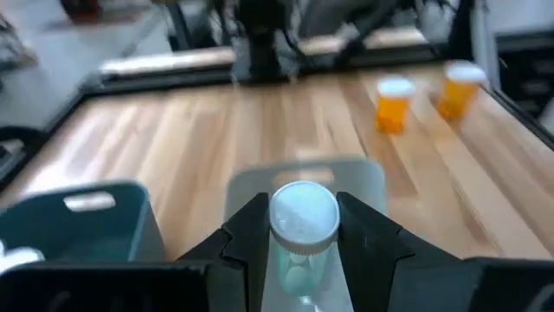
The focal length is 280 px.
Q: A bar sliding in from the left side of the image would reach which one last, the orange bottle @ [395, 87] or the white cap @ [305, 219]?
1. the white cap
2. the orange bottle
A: 2.
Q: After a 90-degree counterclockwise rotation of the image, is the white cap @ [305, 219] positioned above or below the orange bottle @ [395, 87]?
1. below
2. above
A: 1.
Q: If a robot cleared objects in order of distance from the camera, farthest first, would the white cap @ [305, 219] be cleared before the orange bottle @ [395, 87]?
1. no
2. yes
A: 1.
